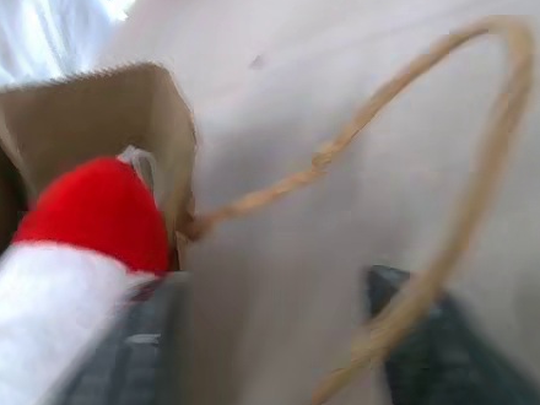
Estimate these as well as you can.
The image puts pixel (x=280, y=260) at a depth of 15.3 cm.
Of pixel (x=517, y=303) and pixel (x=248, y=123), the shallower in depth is pixel (x=517, y=303).
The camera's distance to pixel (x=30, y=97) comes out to 14.6 cm.
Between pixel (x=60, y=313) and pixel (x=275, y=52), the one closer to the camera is pixel (x=60, y=313).
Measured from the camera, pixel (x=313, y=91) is 20.5 cm away.
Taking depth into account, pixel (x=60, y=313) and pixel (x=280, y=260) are 7.5 cm apart.
